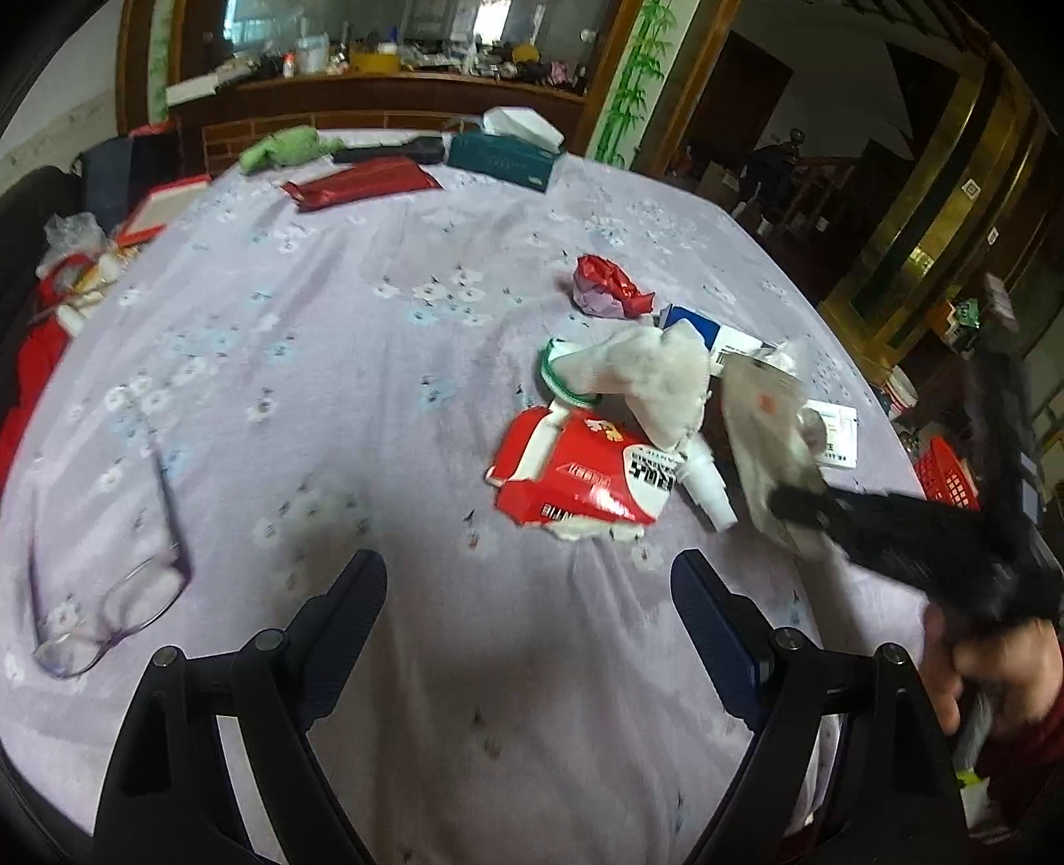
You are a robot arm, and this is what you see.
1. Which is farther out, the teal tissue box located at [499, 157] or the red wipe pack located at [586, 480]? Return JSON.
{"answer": "teal tissue box"}
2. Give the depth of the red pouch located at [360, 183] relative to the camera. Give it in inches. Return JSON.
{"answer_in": 13.8}
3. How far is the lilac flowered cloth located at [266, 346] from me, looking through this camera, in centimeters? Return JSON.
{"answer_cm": 22.4}
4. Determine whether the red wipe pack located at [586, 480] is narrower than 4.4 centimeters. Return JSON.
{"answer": false}
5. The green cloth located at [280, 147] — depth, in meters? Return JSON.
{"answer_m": 0.352}
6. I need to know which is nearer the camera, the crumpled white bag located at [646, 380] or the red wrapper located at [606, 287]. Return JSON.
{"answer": "crumpled white bag"}
